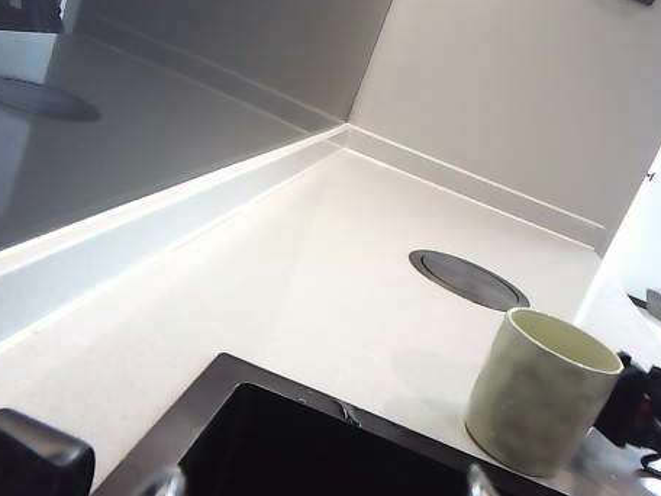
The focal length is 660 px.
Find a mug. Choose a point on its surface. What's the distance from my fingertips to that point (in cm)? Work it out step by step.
Where the fingertips would meet: pixel (321, 494), depth ≈ 9.5 cm
Mug: pixel (545, 380), depth ≈ 44.4 cm
Forward = object depth - fingertip depth = 44.4 - 9.5 = 34.9 cm
Right of the fingertips ≈ 11.7 cm
Down from the fingertips ≈ 6.3 cm
Straight-line distance = √(forward² + right² + down²) = √(34.9² + 11.7² + 6.3²) = 37.3 cm
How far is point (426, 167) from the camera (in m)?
1.33
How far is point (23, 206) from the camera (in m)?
0.40
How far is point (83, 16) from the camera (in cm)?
39.1
